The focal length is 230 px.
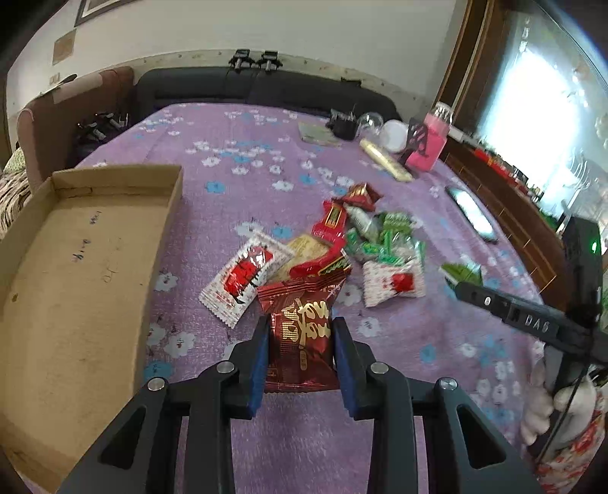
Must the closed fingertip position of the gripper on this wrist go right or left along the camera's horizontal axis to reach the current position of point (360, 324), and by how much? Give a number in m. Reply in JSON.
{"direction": "right", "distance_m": 0.048}

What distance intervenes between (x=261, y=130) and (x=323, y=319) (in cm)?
44.1

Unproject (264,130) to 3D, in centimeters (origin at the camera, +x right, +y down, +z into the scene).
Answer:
(-7.4, -27.2, 42.6)

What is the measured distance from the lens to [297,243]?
0.21 m

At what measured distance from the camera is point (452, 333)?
0.19 m

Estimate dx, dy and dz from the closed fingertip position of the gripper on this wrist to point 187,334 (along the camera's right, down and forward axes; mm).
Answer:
(-76, 15, 10)

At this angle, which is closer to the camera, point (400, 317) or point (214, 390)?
point (214, 390)

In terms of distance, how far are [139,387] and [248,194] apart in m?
0.23

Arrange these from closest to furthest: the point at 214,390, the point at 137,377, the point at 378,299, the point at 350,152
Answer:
the point at 214,390 → the point at 137,377 → the point at 378,299 → the point at 350,152

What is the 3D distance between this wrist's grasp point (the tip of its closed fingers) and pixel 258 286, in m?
0.04

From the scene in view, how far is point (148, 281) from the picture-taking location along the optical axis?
11.9 centimetres

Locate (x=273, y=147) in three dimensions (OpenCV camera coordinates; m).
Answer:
(-0.047, -0.197, 0.365)

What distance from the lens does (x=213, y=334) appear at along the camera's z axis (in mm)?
146

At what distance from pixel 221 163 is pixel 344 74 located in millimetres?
1552

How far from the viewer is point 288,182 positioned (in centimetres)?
29.2

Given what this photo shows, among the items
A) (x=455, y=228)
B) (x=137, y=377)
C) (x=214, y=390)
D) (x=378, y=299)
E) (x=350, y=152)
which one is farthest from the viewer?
(x=350, y=152)

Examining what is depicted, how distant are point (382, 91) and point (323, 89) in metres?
0.52

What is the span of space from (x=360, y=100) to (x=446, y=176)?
109.1 centimetres

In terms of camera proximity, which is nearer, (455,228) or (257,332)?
(257,332)

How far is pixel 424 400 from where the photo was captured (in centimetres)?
6.2

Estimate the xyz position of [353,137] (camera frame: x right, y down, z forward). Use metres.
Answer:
(0.128, -0.300, 0.496)

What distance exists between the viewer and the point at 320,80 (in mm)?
1150

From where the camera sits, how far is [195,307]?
0.16 meters

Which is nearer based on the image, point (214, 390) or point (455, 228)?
point (214, 390)

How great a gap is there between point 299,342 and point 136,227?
0.19 m

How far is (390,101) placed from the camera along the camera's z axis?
1.26m

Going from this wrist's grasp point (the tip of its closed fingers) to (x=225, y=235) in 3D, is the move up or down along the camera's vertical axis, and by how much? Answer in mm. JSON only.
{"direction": "up", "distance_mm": 60}
